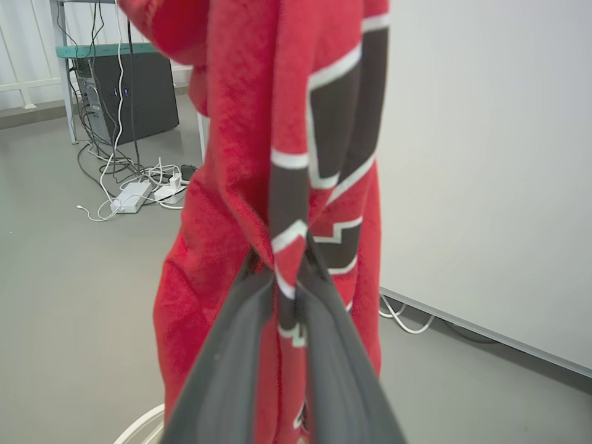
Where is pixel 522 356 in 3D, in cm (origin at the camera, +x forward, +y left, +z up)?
(65.9, -49.6, -29.6)

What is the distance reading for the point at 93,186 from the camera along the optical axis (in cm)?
125.8

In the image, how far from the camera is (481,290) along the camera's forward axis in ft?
1.935

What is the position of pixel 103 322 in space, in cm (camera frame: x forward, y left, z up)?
(67.9, 44.7, -23.3)

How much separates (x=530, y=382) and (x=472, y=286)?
242 millimetres

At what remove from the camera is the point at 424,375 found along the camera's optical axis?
61.4 centimetres

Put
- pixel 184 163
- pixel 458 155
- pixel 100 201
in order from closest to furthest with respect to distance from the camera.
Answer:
1. pixel 458 155
2. pixel 100 201
3. pixel 184 163

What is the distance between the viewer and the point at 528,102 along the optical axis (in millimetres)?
429

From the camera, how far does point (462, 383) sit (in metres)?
0.603

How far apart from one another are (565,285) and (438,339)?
27.7cm

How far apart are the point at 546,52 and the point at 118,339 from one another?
90.7cm

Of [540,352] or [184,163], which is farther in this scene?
[184,163]

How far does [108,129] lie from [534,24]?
1.794m

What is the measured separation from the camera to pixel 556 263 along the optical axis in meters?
0.501

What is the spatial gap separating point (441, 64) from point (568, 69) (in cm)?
16.0

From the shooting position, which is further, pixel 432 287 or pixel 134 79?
pixel 134 79

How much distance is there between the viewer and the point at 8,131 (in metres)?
1.915

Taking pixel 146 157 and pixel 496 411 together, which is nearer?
pixel 496 411

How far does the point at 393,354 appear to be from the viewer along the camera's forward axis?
0.654 meters

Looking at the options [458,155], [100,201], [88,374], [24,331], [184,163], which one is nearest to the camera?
[458,155]

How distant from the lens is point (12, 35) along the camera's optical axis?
1672mm

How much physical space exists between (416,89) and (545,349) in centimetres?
54.8

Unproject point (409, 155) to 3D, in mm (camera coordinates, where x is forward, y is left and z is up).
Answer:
(547, -203, 121)
